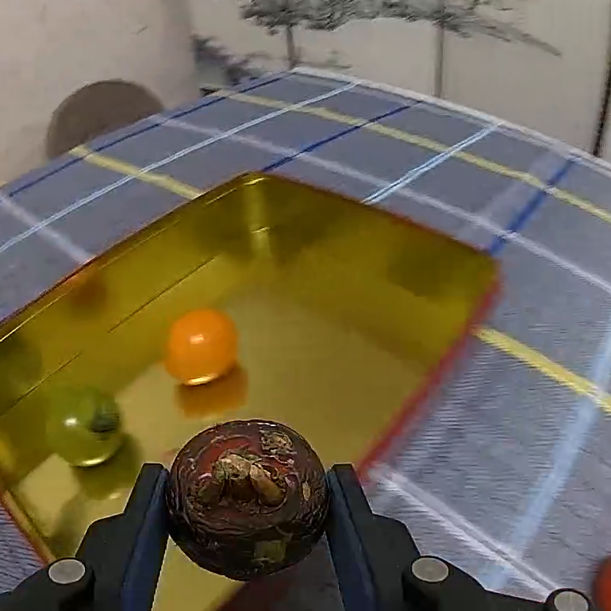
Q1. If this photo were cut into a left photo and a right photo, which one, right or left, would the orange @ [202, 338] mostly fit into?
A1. Left

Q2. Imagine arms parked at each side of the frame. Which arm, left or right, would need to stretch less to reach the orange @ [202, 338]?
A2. Left

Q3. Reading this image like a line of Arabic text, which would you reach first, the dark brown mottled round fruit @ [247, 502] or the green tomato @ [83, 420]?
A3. The dark brown mottled round fruit

